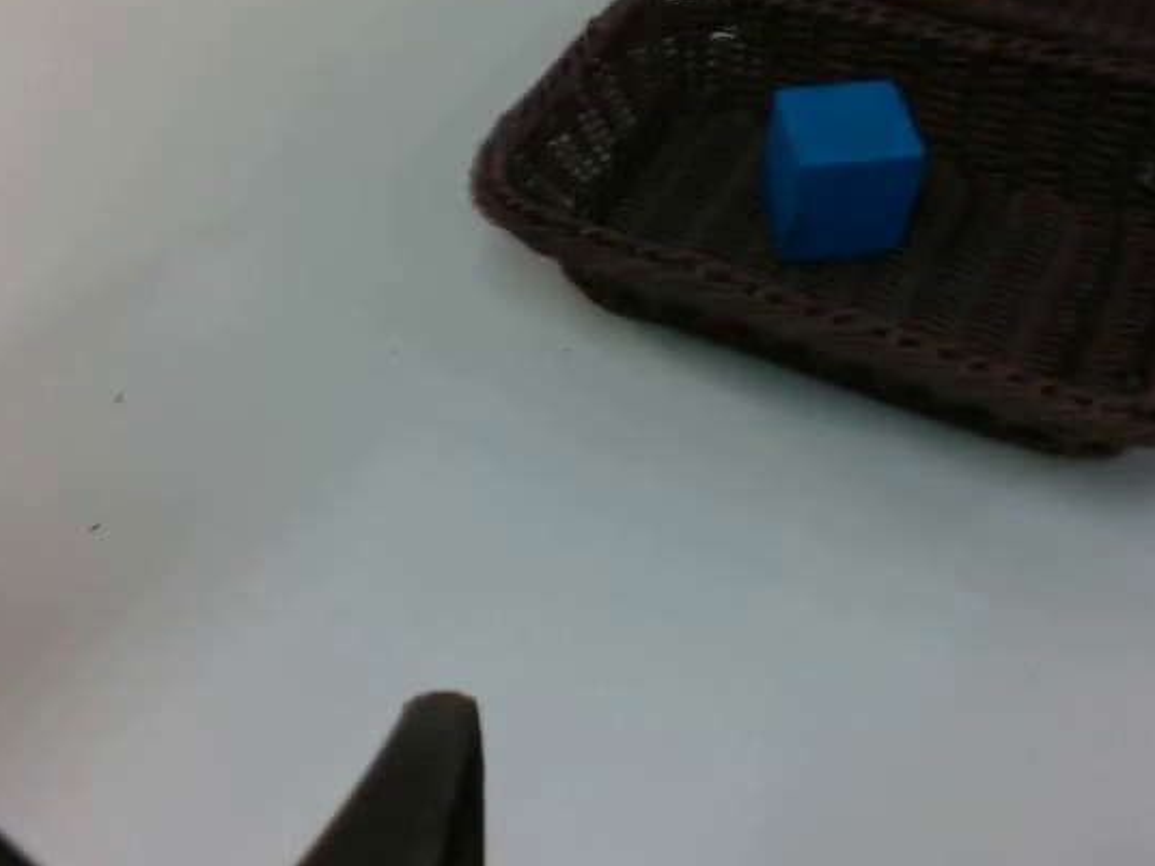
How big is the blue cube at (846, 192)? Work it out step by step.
Physical size ≈ 6.9 cm
Endpoints: (837, 85), (852, 255)
Apparent size = √((852 − 837)² + (255 − 85)²) = 171 px
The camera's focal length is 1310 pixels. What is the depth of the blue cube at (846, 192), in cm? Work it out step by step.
Depth = focal length × physical size ÷ apparent size = 1310 × 6.9 ÷ 171 = 52.9 cm
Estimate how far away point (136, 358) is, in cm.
55.6
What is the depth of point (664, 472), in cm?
49.9
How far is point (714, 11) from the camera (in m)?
0.61
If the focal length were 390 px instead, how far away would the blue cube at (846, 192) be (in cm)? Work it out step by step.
Depth = focal length × physical size ÷ apparent size = 390 × 6.9 ÷ 171 = 15.7 cm
